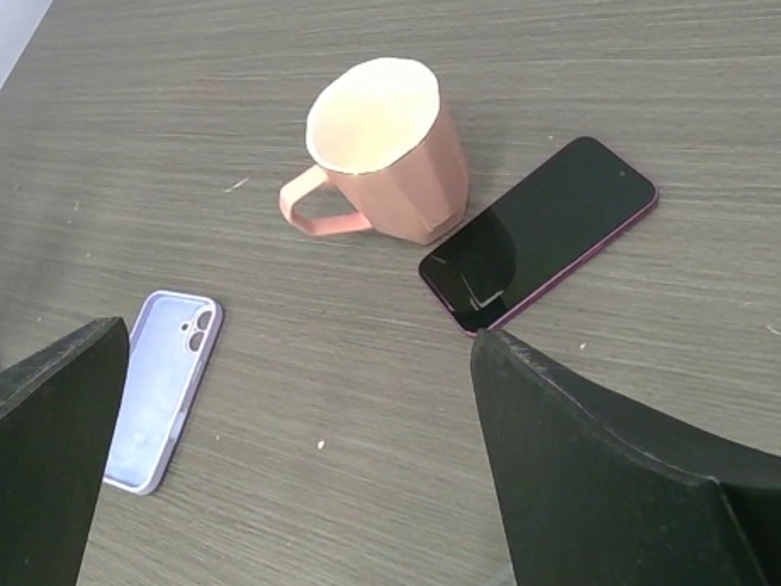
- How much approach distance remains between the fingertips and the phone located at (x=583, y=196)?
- The phone located at (x=583, y=196): 22 cm.
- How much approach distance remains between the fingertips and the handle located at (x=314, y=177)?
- The handle located at (x=314, y=177): 21 cm.
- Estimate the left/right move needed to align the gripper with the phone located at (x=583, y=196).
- Maybe 17 cm right.
